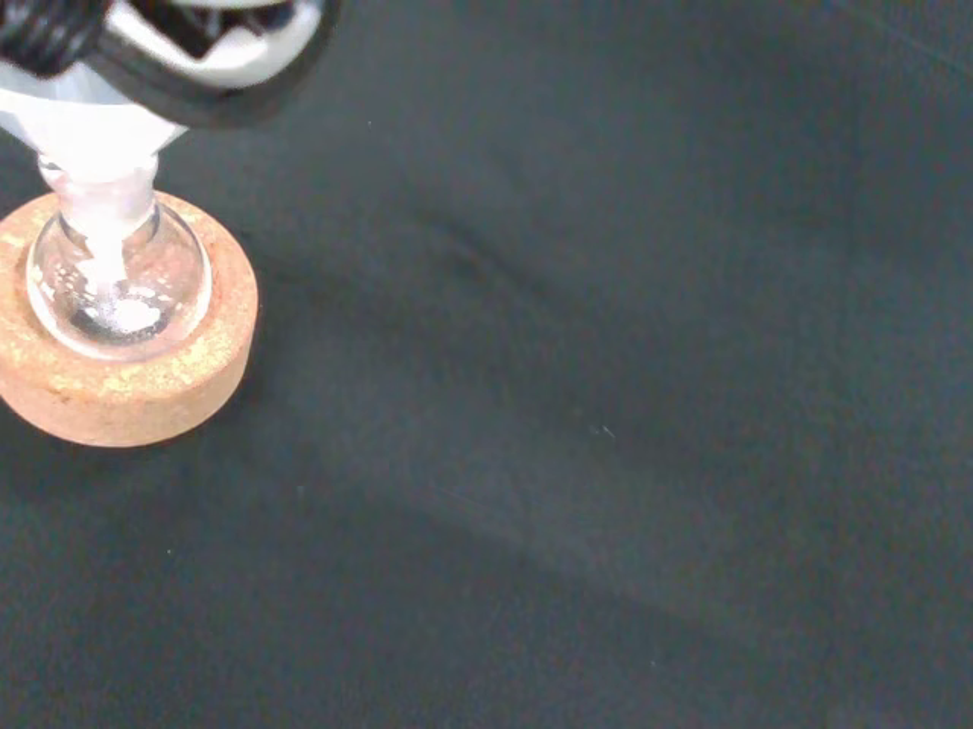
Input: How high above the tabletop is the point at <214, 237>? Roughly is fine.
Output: It's 3 centimetres up.
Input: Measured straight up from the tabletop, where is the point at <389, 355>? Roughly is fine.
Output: Its height is 0 centimetres.
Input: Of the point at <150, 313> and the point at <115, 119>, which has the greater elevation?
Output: The point at <115, 119> is higher.
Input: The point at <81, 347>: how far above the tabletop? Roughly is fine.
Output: It's 3 centimetres up.
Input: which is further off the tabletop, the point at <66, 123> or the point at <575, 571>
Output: It's the point at <66, 123>.
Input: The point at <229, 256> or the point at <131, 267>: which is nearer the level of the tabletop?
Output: The point at <229, 256> is lower.
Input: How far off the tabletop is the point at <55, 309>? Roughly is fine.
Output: It's 4 centimetres up.
